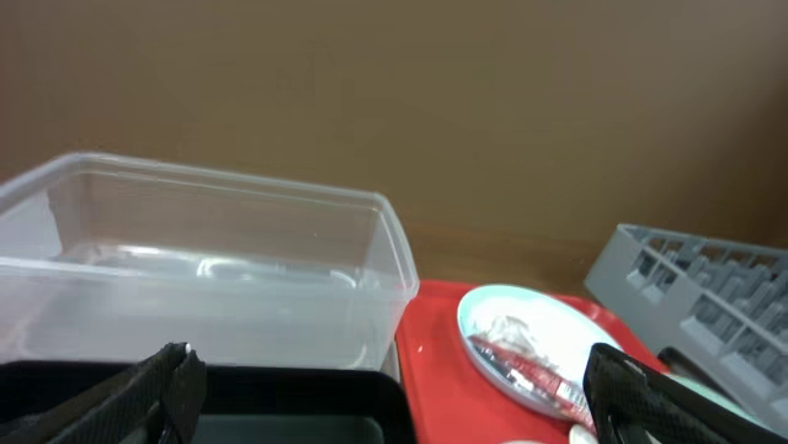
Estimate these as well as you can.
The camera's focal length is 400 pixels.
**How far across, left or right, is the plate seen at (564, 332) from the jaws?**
Right by 197 mm.

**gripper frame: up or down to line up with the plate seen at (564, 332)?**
Down.

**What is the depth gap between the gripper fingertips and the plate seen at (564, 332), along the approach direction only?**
Approx. 289 mm.

